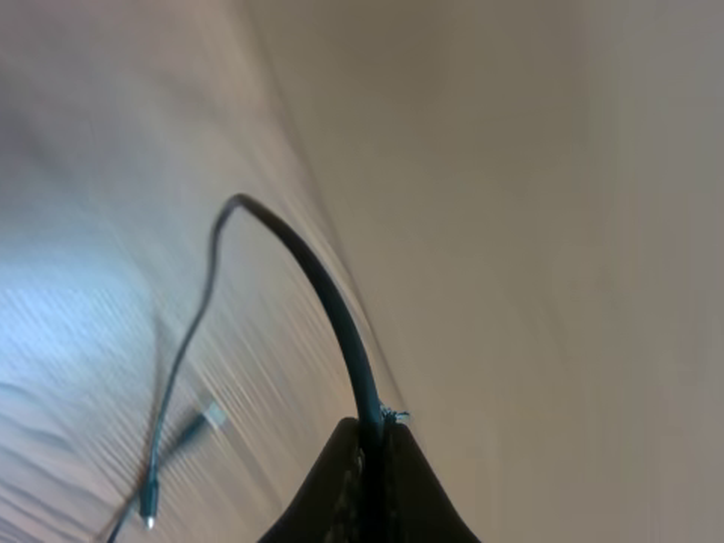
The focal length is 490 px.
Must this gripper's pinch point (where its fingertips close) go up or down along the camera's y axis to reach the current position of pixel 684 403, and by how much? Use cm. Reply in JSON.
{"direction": "down", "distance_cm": 5.0}

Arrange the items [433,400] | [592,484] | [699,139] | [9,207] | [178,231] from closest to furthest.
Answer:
[699,139]
[9,207]
[178,231]
[592,484]
[433,400]

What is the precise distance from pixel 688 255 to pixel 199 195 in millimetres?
323

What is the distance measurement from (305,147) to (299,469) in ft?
0.984

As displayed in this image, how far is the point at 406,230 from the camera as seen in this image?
0.389 meters

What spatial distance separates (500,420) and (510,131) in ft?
0.907

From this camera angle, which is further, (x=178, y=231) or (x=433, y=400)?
(x=433, y=400)

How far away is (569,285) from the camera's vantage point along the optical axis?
31.2 centimetres

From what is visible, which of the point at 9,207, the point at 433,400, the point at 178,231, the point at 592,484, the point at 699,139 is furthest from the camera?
the point at 433,400

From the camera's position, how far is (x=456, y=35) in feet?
0.893

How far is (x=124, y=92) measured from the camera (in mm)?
333

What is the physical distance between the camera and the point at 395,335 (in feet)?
1.598

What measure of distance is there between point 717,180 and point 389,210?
0.730 ft

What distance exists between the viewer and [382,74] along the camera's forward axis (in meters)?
0.322

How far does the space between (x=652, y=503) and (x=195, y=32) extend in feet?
1.623

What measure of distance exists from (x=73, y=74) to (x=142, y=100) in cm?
4.2

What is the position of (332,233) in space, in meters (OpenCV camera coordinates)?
(-0.027, -0.036, 0.459)

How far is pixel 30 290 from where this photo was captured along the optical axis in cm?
31.1

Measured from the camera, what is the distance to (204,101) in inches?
14.54

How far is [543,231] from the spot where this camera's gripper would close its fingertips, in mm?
243

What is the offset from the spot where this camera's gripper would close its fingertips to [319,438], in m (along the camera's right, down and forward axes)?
(-0.044, 0.130, 0.387)

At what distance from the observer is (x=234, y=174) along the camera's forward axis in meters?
0.391

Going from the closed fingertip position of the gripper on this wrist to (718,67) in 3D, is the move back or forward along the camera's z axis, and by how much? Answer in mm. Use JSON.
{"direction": "forward", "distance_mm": 104}

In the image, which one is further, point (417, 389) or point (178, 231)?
point (417, 389)

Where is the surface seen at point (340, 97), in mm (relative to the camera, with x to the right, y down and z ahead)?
(-16, -127, 359)

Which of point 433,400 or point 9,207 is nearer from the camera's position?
point 9,207

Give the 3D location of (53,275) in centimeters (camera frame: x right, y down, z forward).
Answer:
(-19.6, 0.2, 31.8)
